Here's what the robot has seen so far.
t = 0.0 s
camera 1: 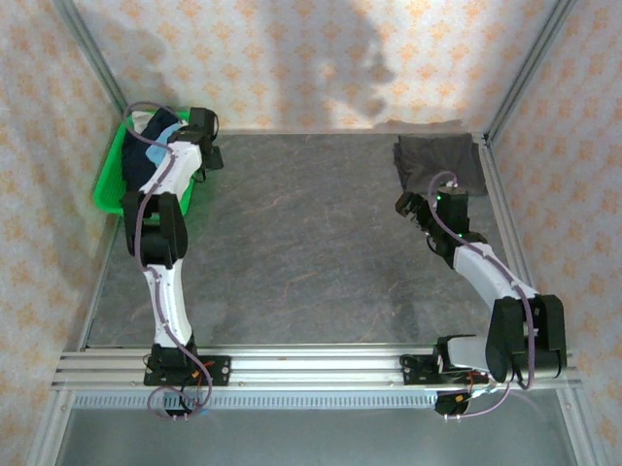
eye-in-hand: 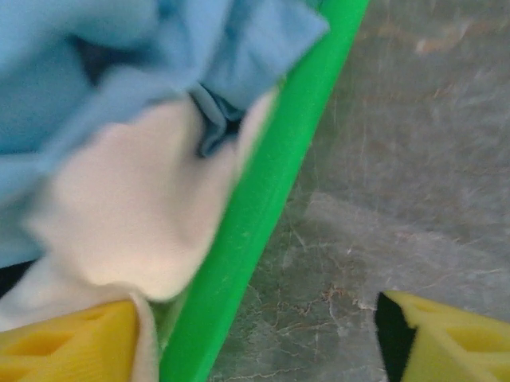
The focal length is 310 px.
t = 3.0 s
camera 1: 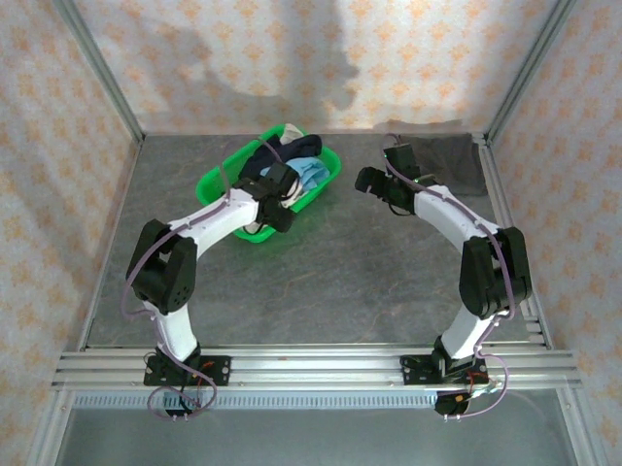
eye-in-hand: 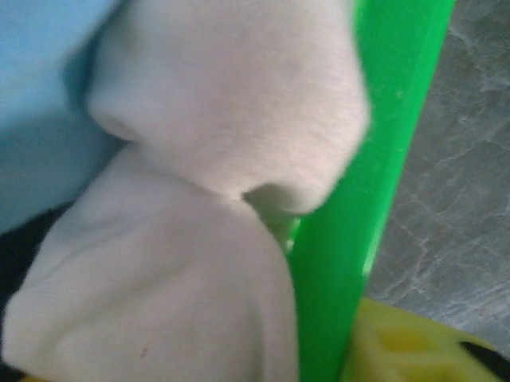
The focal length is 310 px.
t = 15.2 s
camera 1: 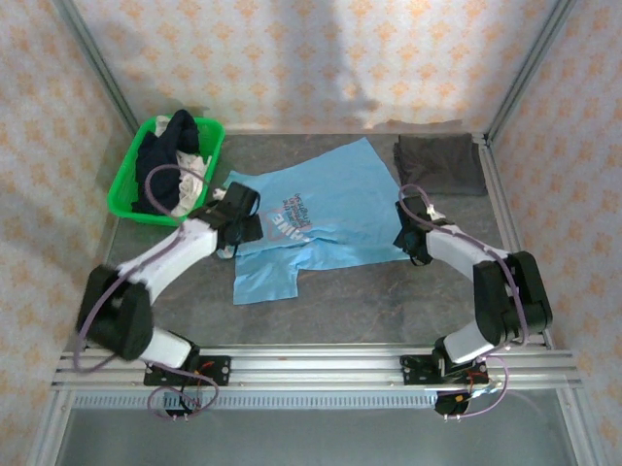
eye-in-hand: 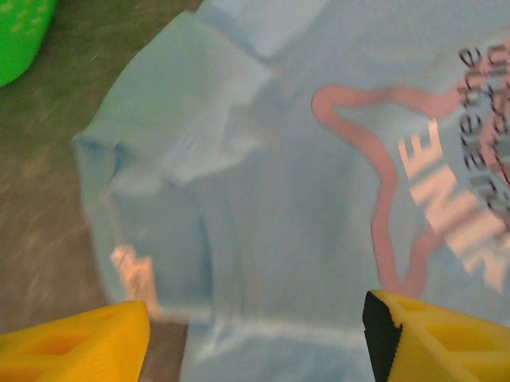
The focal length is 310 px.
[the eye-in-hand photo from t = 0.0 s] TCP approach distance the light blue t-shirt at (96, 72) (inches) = 1.1
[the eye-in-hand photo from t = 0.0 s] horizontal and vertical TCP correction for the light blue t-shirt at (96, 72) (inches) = left by 1.9, up by 2.5
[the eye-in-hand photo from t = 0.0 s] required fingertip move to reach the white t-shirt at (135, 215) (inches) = left by 1.2, up by 1.3, back by 0.0
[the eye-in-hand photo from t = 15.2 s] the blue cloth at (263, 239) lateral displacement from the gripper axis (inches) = right by 0.2
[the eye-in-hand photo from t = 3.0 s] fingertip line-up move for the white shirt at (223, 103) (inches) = left by 0.3, up by 2.3
